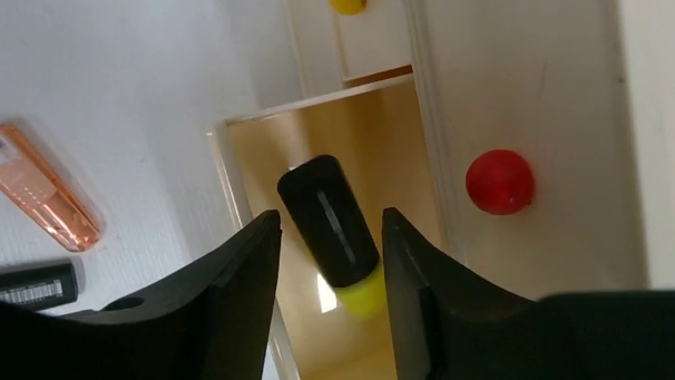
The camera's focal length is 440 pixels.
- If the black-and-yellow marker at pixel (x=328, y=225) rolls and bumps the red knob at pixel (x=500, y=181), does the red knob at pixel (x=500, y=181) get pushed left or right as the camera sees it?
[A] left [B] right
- [B]
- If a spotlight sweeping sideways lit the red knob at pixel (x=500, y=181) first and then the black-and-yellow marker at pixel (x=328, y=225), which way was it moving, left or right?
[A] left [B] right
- [A]
